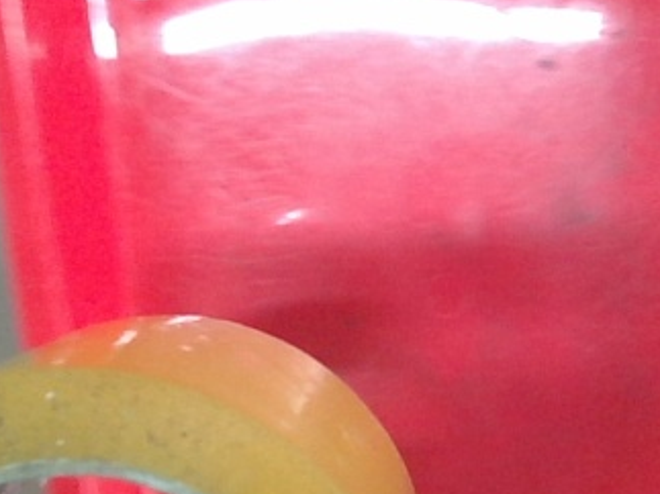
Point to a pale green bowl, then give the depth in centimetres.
I can't answer that: there isn't a pale green bowl in the photo.
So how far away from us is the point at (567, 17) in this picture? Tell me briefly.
Around 25.2 cm.
